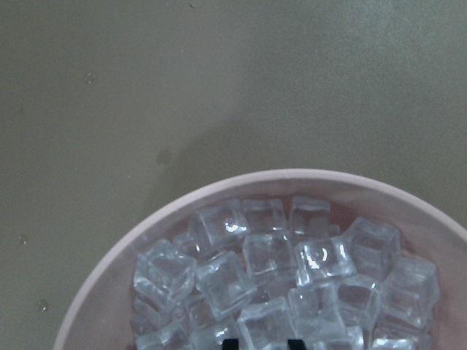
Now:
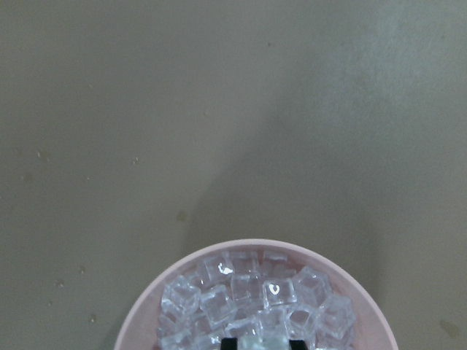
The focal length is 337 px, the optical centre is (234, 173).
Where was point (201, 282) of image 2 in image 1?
[197, 248]
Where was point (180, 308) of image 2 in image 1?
[164, 291]
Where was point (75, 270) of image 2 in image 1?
[13, 240]
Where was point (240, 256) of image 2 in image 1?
[256, 207]
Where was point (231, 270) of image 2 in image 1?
[244, 228]
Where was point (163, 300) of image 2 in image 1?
[137, 280]
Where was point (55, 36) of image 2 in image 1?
out of view
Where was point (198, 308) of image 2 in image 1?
[194, 288]
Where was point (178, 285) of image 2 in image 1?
[160, 255]
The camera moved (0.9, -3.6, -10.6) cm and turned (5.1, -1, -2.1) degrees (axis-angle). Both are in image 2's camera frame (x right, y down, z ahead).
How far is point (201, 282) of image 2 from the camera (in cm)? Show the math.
In image 1: (197, 248)
Lens distortion: small
Without the rotation = (197, 248) rotated by (-5.1, 1, 2.1) degrees = (199, 279)
Shift in y = 279 - 282 = -3 px, too small to triangulate
Estimated depth ~ 26.9 cm
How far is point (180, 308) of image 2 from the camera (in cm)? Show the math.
In image 1: (164, 291)
Lens distortion: small
Without the rotation = (164, 291) rotated by (-5.1, 1, 2.1) degrees = (163, 323)
Shift in x = 163 - 180 = -17 px
Pixels from centre = 163 - 234 = -71 px
Depth = (focal length * move right - pixels from centre * move ahead) / shift = (337 * 0.9 - (-71) * (-10.6)) / (-17) = (303.3 - 752.6) / (-17) = -449.3 / (-17) = 26.4 cm
